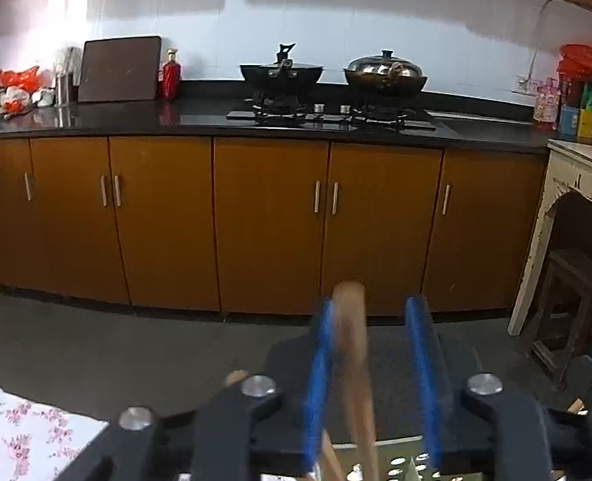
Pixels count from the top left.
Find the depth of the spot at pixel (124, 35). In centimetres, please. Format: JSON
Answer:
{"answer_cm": 163.0}
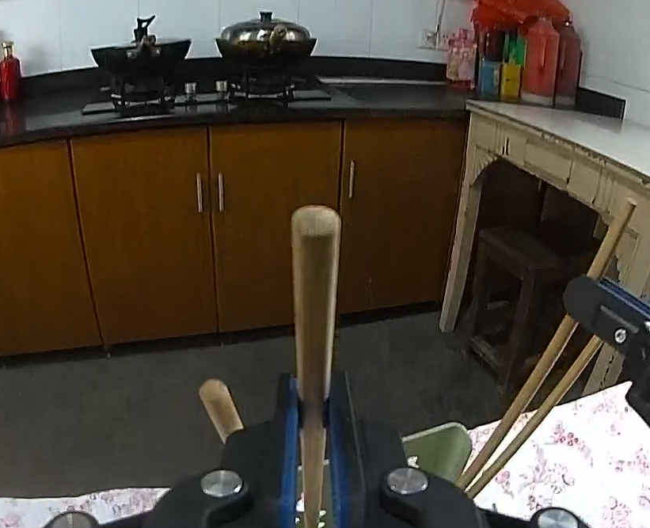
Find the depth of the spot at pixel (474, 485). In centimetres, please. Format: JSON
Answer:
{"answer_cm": 27.3}
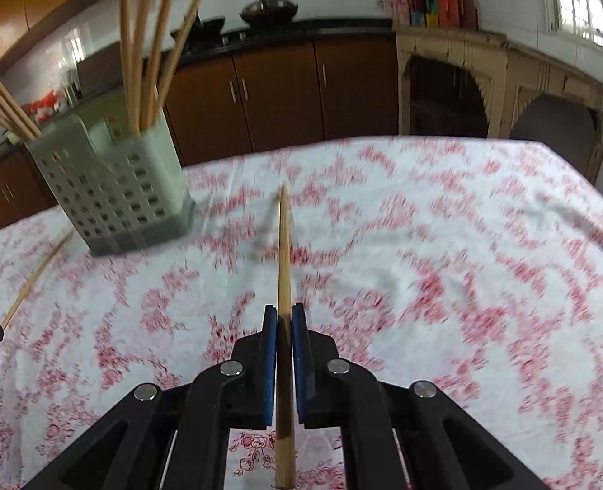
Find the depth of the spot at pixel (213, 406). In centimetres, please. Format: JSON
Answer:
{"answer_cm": 6.0}
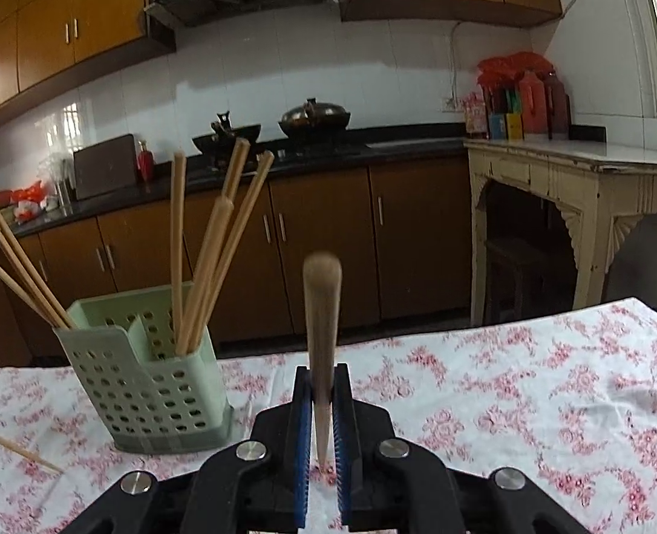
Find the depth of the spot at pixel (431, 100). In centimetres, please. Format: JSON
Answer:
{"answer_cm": 180.3}
